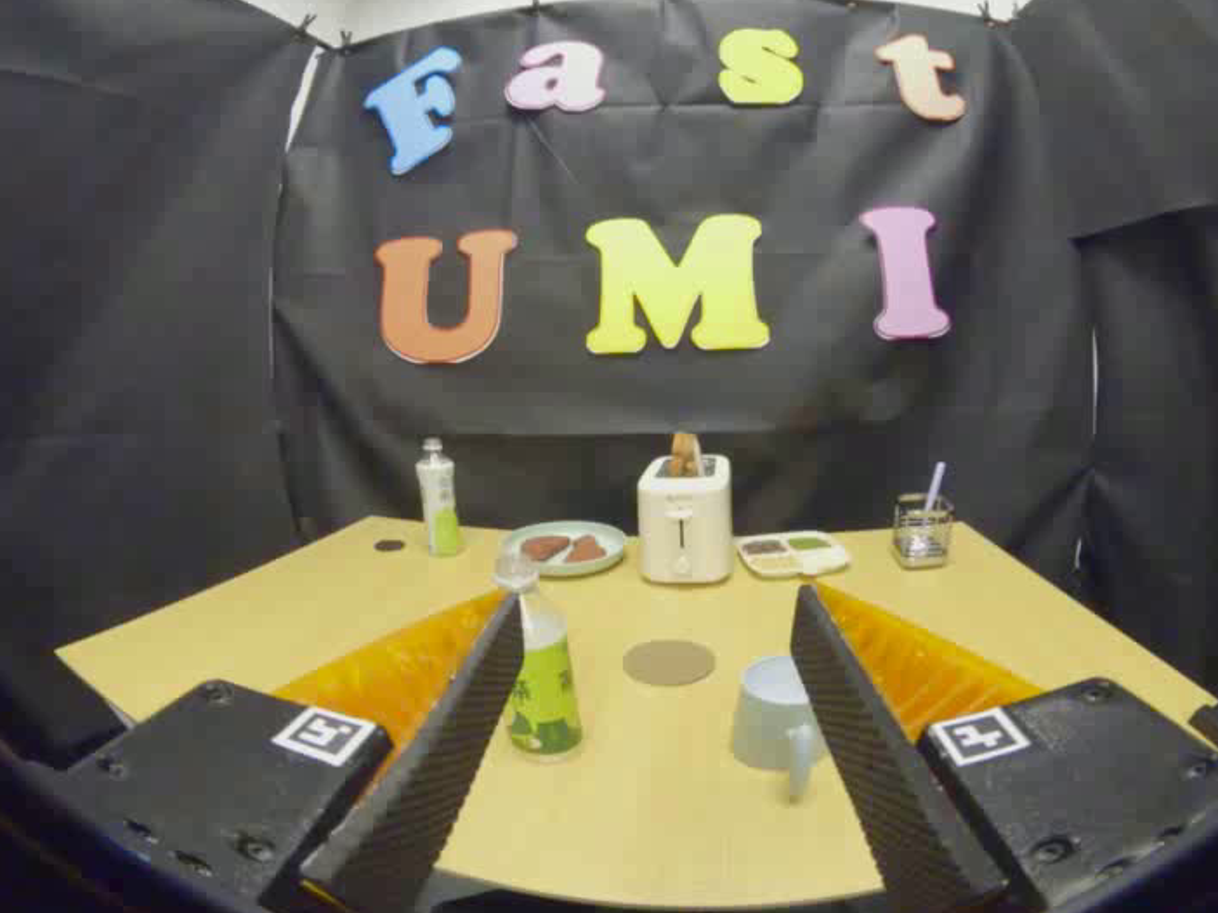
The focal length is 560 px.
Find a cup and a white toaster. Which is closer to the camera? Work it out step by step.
Cup: pixel (776, 715), depth ≈ 31.6 cm
White toaster: pixel (684, 521), depth ≈ 72.0 cm
Depths: 31.6 < 72.0
Closer to the camera: cup
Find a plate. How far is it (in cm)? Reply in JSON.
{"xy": [564, 547], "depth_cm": 85.2}
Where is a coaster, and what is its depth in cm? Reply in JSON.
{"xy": [670, 662], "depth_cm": 51.4}
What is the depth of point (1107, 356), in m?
0.906
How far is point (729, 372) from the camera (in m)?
1.047
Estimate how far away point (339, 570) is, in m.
0.696
